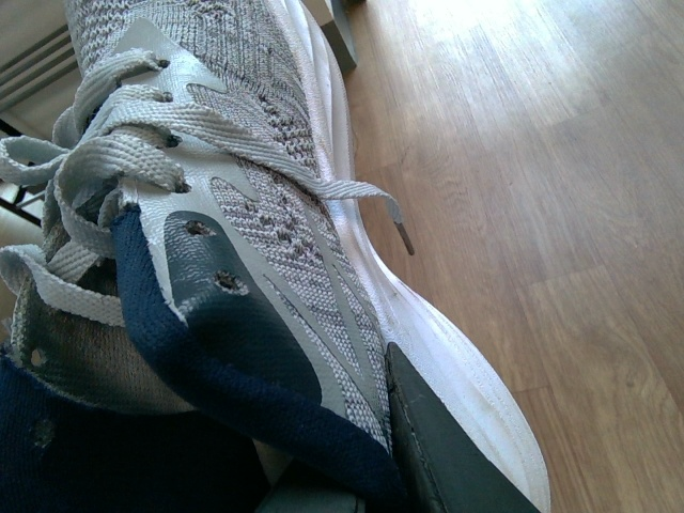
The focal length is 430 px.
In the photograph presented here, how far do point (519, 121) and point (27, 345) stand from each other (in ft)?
2.33

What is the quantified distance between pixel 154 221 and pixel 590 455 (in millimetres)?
536

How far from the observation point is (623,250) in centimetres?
52.3

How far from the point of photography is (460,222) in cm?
62.9

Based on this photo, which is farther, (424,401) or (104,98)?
(104,98)

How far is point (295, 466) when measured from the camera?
6.1cm

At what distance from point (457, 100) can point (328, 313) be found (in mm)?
739

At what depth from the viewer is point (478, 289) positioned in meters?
0.58

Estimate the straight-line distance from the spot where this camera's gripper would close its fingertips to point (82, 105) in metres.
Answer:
0.10

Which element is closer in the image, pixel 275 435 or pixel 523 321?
pixel 275 435

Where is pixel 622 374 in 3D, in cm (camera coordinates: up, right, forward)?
(-12.7, 31.5, 47.3)

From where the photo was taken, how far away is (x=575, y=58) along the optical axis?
671 millimetres

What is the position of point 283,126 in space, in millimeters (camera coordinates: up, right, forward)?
(40, -17, 125)

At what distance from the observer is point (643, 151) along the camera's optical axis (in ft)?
1.85

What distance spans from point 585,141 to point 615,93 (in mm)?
90

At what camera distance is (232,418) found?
60 mm

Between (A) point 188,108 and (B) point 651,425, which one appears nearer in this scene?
(A) point 188,108

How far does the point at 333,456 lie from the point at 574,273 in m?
0.56

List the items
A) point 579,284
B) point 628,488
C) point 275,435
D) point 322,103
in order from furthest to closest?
point 579,284, point 628,488, point 322,103, point 275,435

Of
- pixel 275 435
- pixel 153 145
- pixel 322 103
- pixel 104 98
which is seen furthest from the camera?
pixel 322 103

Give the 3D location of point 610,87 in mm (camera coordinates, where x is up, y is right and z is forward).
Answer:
(257, 395, 621)

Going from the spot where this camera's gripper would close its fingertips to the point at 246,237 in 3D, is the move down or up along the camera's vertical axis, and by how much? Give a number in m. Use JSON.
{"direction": "up", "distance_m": 0.027}

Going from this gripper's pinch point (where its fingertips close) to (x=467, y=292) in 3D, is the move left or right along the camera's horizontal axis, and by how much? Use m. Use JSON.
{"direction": "right", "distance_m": 0.163}

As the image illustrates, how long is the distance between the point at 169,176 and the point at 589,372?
536 millimetres

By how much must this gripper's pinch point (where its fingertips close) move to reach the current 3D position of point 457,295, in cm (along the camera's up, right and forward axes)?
(-2.4, 15.1, 48.5)

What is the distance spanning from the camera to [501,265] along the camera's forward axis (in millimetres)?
577

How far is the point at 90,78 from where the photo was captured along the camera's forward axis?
106mm
